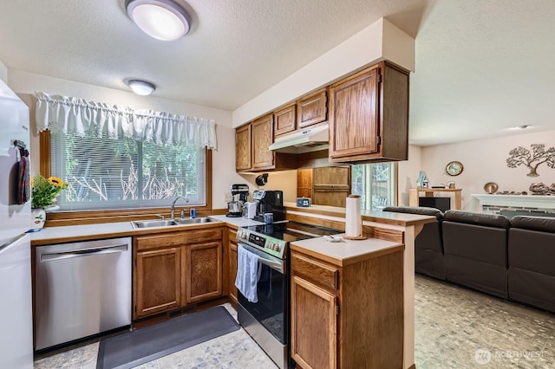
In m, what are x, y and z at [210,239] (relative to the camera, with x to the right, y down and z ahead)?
(-0.74, 0.60, 2.65)

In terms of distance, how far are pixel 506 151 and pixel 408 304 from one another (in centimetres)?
592

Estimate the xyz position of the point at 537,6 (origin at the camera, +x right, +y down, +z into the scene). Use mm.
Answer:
(1574, -1080, 1464)

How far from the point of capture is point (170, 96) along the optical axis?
2939 mm

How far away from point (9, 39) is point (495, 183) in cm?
813

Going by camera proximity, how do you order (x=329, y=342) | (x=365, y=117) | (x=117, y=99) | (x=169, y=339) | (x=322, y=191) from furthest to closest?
(x=322, y=191) → (x=117, y=99) → (x=169, y=339) → (x=365, y=117) → (x=329, y=342)

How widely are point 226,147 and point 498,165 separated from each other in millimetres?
6223

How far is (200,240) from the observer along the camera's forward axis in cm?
259

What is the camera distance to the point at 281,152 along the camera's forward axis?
2.79 m

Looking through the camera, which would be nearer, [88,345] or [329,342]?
[329,342]

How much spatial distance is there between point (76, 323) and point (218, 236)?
53.0 inches

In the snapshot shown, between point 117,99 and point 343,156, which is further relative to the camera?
point 117,99

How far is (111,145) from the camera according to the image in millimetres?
2725

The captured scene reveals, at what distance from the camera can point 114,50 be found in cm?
194

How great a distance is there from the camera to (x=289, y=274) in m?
1.72

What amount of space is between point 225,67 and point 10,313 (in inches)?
85.0

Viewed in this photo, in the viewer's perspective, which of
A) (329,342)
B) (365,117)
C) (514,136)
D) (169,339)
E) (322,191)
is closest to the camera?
(329,342)

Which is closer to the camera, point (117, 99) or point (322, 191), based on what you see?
point (117, 99)

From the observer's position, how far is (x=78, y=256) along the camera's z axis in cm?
200

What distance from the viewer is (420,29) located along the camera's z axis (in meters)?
1.69

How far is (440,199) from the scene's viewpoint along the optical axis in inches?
240

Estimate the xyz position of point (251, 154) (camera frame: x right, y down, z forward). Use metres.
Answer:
(-0.35, -0.39, 3.16)

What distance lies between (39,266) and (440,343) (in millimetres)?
3278
